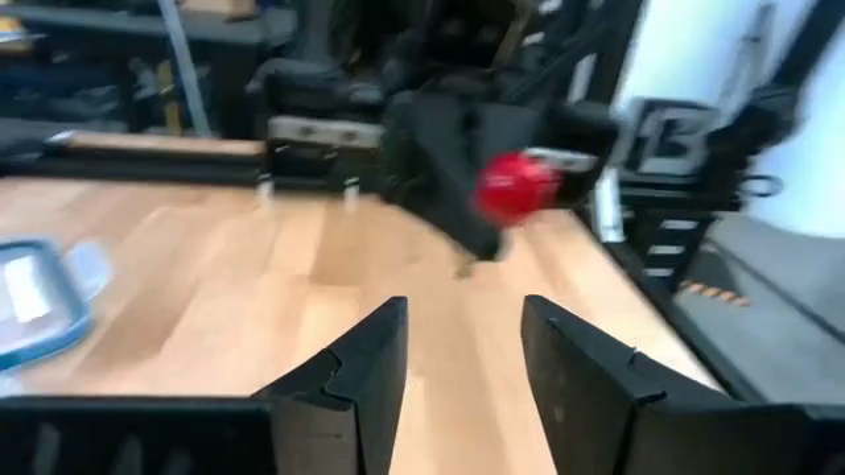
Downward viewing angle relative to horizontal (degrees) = 31
